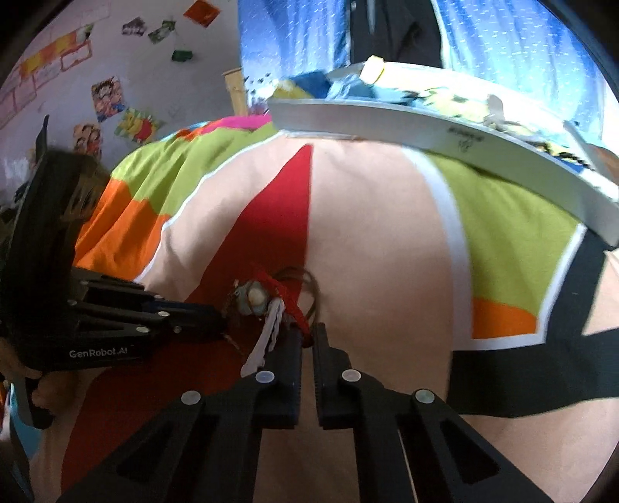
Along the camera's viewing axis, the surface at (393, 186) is 0.151 metres out.
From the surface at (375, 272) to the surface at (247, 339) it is 0.095 metres.
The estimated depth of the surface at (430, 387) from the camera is 0.104 metres.
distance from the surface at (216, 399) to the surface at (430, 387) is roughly 0.107 metres
